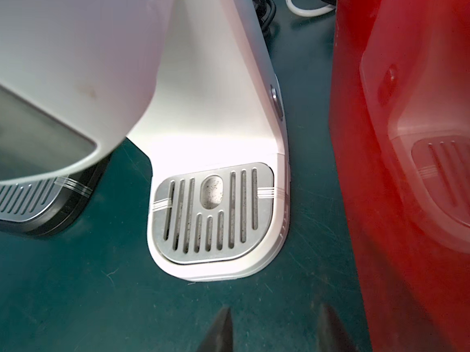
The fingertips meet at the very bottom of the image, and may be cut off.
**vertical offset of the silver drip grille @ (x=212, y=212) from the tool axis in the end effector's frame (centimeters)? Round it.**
3cm down.

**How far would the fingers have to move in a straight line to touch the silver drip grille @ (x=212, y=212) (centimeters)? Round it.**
13cm.

